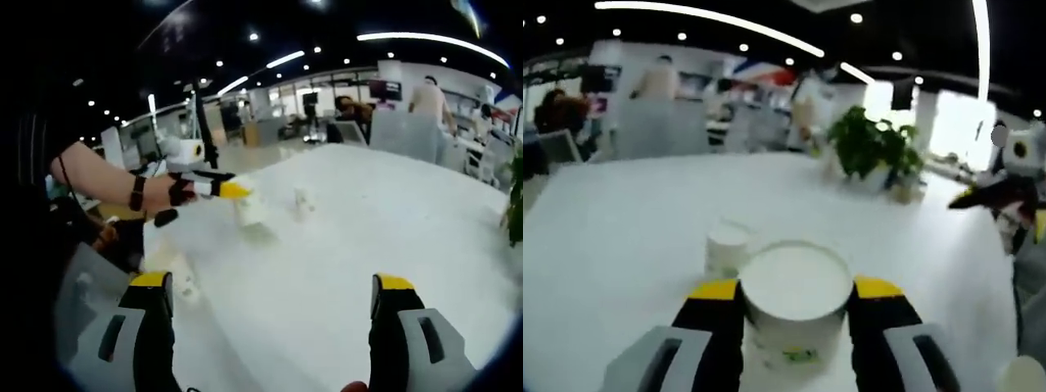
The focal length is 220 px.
Answer this for the image: the standing cup near (x=725, y=248) closer to the camera than the point at (x=807, y=263)? Return a boolean.
Answer:
False
Measure how far the point at (x=704, y=63) and the standing cup near (x=725, y=248) are from each other. In m, please. Roughly is fine.
Answer:
About 5.20 meters
In the actual world, the point at (x=709, y=221) is how far from the point at (x=632, y=213) in m? Roughly is fine.
Answer:
About 0.17 meters
Which is the more distant of the point at (x=798, y=93) and the point at (x=632, y=213)?
Answer:
The point at (x=798, y=93)
From this vantage point, how far off is the point at (x=792, y=66) in m? Roughly is fine.
Answer:
About 5.27 meters
How do the point at (x=879, y=293) and the point at (x=709, y=221) compare, which is closer to the camera?
Answer:
The point at (x=879, y=293)
depth of the point at (x=704, y=63)
In m, please. Roughly is fine.
Answer:
About 4.05 meters
Between the point at (x=798, y=93) and the point at (x=807, y=263), how far is it in m? Roughly is fine.
Answer:
About 1.58 meters
